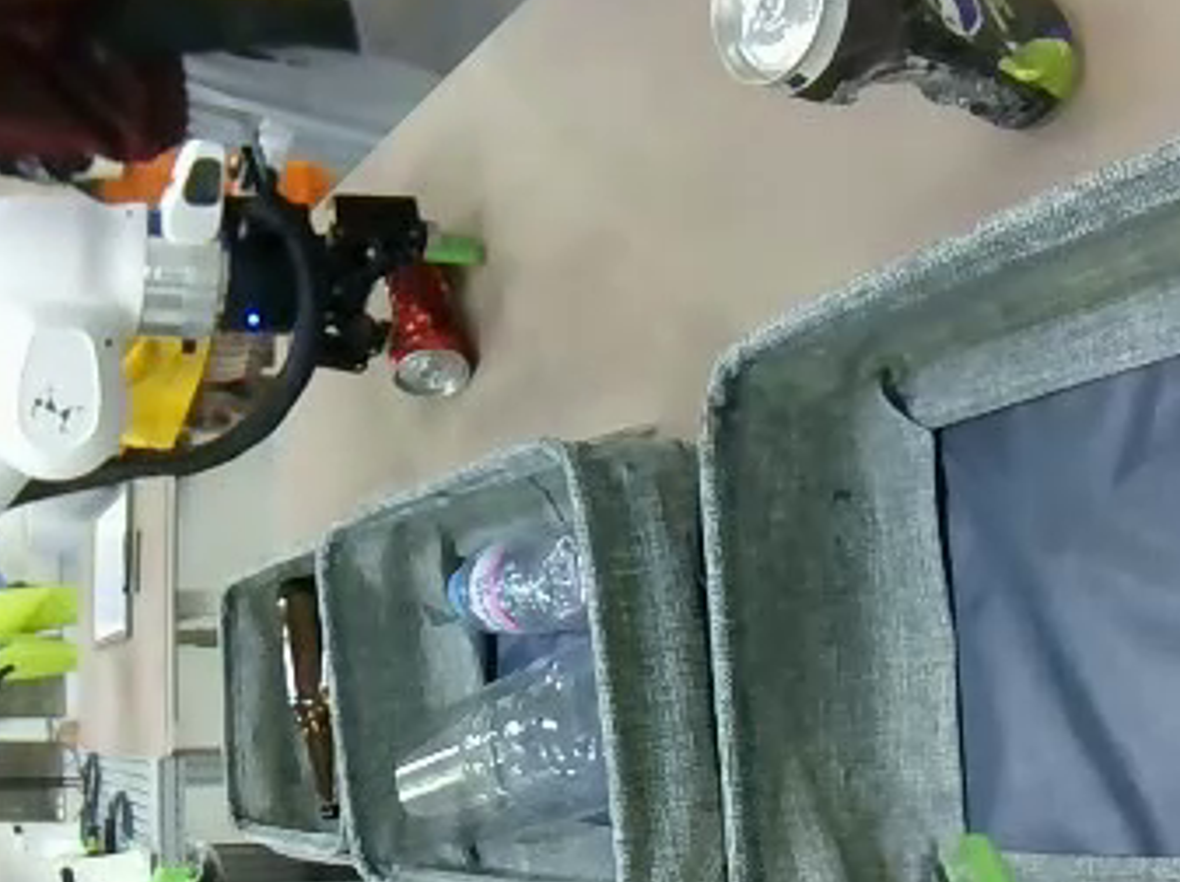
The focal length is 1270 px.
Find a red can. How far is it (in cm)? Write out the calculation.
Pixel: (435, 358)
Opposite edges: (432, 264), (432, 393)
Size in the image = 393 - 264 = 129 px
Physical size ≈ 8.9 cm
Distance = focal length × physical size / size in the image = 1270 × 8.9 / 129 = 87.6 cm
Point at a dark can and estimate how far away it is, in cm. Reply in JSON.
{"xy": [824, 12], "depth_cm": 34.9}
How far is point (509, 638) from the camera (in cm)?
76.3
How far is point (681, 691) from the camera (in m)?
0.531
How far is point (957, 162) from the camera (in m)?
0.464
